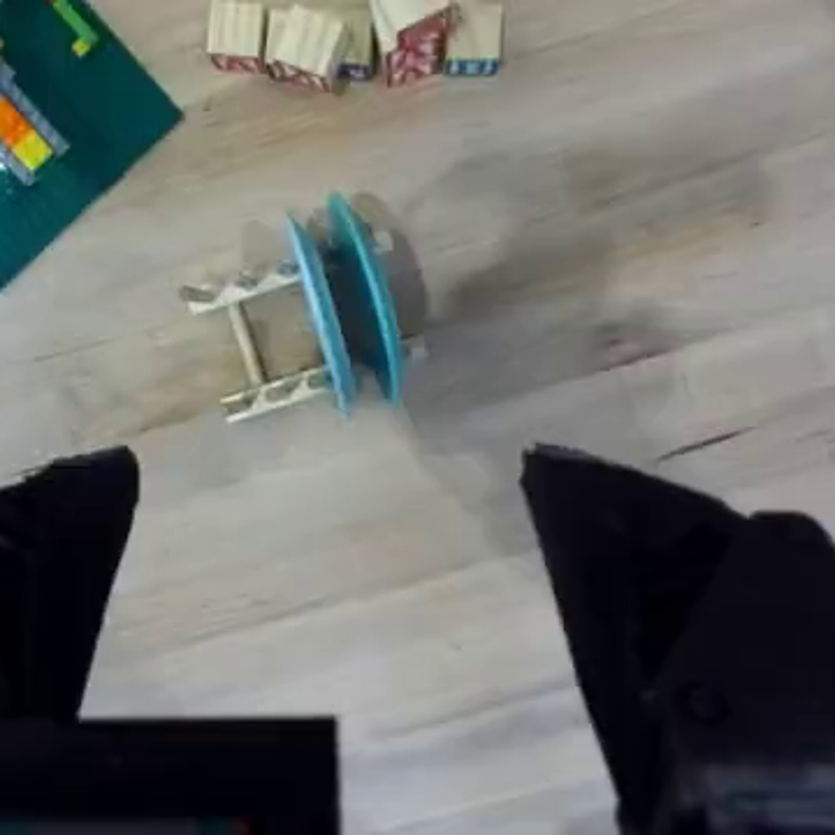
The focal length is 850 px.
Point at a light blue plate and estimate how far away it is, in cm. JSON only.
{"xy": [309, 263], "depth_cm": 40.4}
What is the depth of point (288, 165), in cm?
50.7
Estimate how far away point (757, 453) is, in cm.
49.2
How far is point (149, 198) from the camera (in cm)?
51.6
